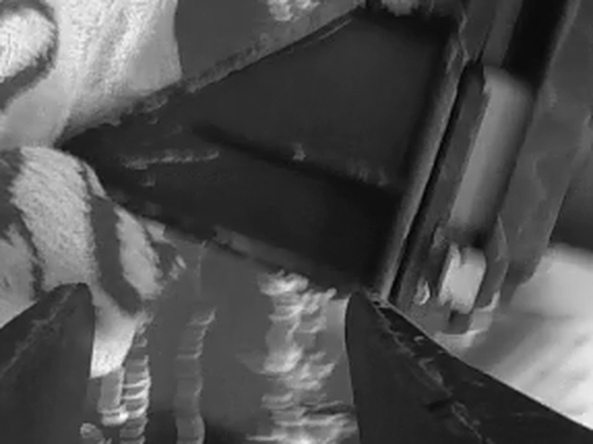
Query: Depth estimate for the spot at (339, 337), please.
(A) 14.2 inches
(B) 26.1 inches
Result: (A)
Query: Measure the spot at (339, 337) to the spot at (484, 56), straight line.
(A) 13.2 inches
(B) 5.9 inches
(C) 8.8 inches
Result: (C)
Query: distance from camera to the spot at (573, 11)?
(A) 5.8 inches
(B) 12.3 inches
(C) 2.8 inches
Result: (A)
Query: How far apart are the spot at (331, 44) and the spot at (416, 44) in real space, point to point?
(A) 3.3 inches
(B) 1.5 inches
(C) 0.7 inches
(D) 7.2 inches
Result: (C)
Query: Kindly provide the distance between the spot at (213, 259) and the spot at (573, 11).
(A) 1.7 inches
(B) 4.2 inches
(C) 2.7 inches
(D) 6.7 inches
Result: (D)
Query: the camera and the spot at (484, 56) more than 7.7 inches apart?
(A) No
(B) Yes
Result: (A)
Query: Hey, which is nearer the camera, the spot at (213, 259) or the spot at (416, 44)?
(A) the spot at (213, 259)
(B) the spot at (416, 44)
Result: (B)
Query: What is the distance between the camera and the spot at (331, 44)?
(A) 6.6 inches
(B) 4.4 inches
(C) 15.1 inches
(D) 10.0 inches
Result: (A)
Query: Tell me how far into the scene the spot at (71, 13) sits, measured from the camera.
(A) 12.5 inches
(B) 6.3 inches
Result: (B)
